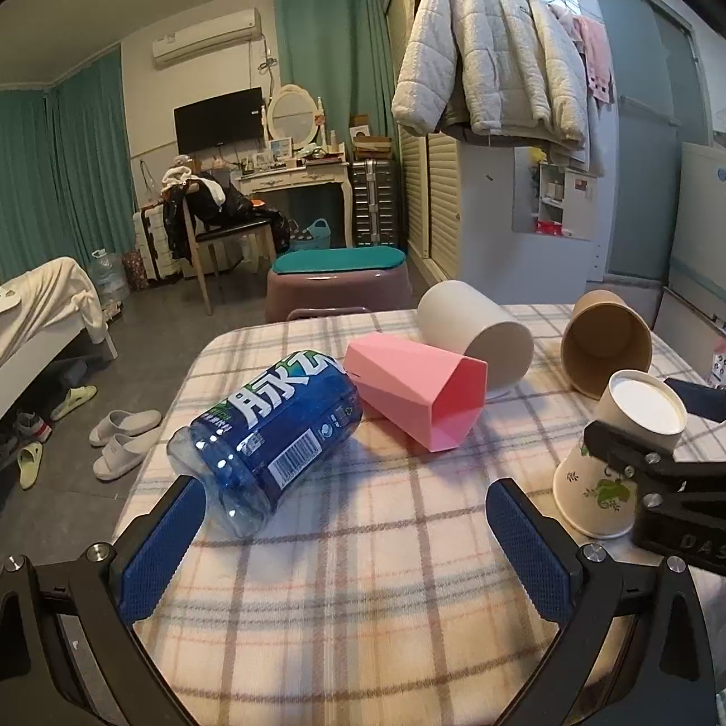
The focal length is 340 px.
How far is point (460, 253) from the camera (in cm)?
114.0
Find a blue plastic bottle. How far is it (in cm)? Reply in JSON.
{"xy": [268, 433], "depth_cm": 17.0}
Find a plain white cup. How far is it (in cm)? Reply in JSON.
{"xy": [475, 338], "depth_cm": 22.8}
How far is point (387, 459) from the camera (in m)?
0.22
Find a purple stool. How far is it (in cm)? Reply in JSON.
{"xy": [337, 278], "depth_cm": 68.9}
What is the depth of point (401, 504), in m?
0.19
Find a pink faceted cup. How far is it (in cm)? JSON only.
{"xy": [416, 391], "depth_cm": 19.9}
